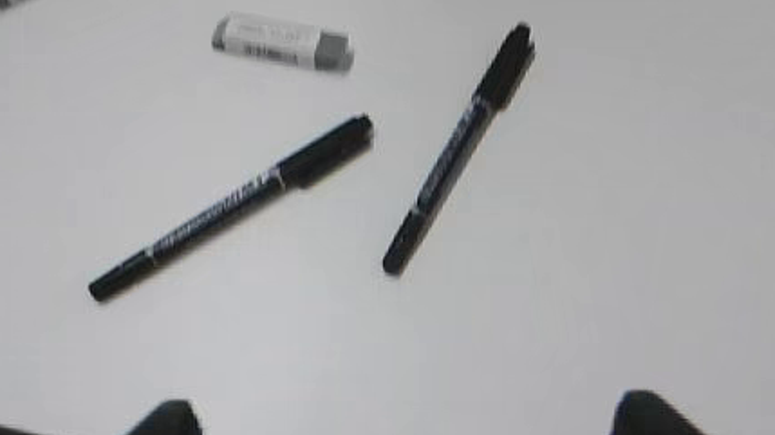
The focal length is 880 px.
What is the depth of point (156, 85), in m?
0.411
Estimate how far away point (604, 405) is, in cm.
34.3
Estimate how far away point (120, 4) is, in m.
0.432
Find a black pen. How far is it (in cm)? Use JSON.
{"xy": [327, 152], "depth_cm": 38.4}
